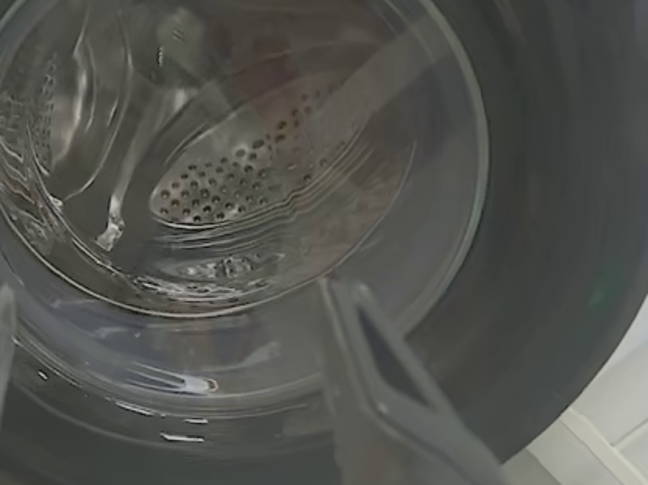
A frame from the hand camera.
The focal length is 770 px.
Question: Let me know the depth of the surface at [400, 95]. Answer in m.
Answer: 0.464 m

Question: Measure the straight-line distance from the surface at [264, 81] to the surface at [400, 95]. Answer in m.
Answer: 0.082 m

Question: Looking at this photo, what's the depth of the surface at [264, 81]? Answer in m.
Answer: 0.476 m

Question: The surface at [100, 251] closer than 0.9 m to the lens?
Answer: Yes

